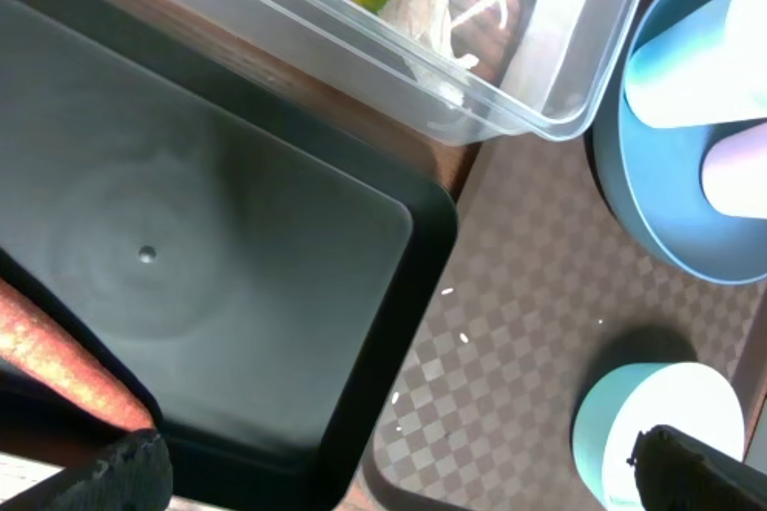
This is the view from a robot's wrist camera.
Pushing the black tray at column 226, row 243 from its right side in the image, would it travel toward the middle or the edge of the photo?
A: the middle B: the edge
B

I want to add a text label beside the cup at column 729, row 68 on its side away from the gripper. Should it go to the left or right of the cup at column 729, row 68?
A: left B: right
B

